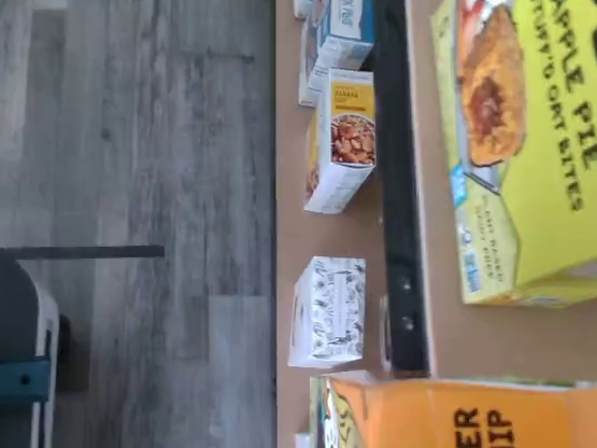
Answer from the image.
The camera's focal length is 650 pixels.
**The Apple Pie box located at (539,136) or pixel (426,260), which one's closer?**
Apple Pie box located at (539,136)

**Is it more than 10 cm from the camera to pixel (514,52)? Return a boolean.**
true

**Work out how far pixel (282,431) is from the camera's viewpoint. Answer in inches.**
35.9

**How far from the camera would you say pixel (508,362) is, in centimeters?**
30.2

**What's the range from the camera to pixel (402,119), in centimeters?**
36.0

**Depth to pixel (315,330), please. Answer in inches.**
30.1

